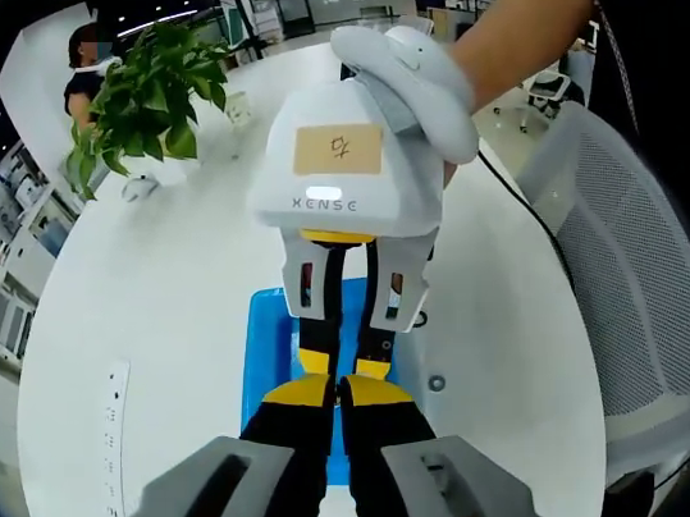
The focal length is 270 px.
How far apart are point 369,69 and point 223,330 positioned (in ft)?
0.964

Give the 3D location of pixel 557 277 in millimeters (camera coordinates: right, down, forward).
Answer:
(250, 23, 245)

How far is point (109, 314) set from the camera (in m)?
0.320

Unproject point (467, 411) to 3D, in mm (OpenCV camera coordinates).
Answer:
(110, 136, 195)

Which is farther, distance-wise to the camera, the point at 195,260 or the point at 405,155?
the point at 195,260

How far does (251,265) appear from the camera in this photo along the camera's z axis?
328 millimetres

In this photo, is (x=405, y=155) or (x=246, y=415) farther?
(x=246, y=415)

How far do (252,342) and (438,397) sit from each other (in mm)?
170

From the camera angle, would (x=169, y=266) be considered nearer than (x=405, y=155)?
No

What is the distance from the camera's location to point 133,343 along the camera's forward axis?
0.930 ft

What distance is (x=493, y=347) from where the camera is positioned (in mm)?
223

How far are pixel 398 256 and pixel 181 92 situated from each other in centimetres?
47.9

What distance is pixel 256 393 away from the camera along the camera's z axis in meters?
0.197

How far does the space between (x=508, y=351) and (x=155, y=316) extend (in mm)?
432

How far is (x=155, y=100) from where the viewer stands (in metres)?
0.275

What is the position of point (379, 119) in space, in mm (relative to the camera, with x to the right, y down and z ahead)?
(11, -41, 73)

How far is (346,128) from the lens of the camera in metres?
0.073

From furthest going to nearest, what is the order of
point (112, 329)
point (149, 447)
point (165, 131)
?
point (165, 131) → point (112, 329) → point (149, 447)

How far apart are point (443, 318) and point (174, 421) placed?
315mm

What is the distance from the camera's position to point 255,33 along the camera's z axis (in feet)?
3.742

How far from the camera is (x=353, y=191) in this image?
0.074m

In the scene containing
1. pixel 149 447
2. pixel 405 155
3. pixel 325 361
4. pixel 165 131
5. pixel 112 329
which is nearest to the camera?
pixel 405 155

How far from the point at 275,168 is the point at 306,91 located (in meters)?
0.029
